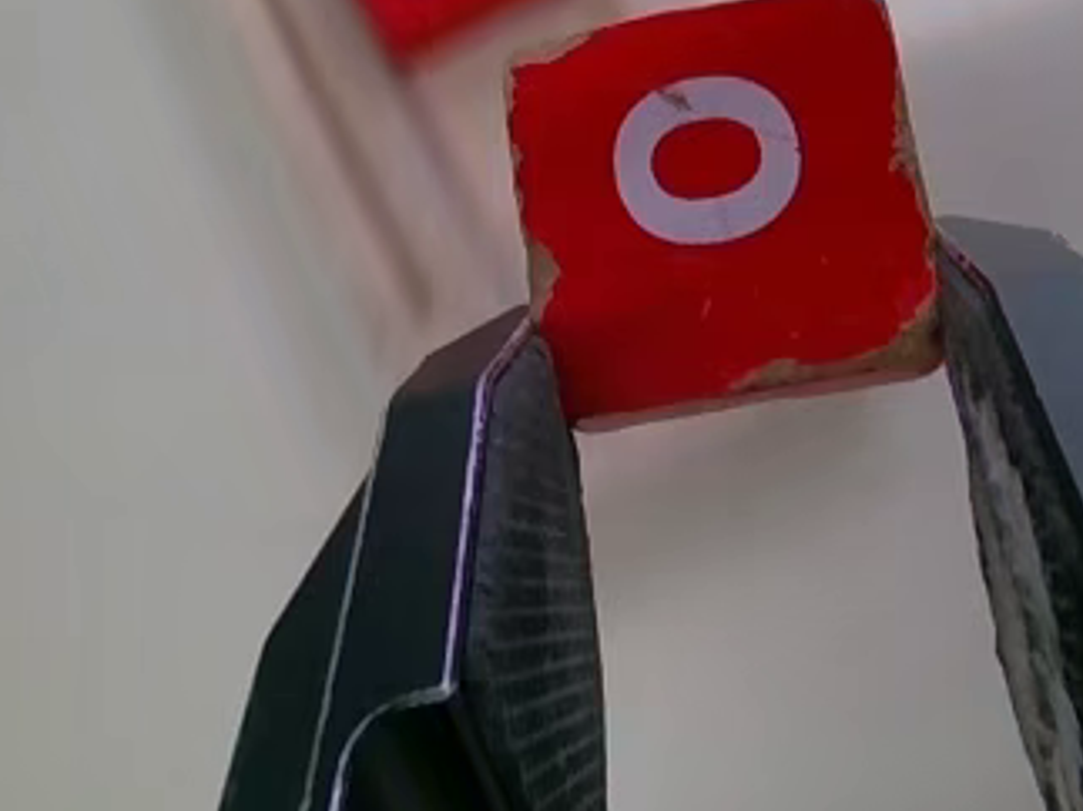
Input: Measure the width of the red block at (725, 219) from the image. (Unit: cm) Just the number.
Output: 3.0
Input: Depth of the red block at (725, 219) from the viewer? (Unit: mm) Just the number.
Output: 101
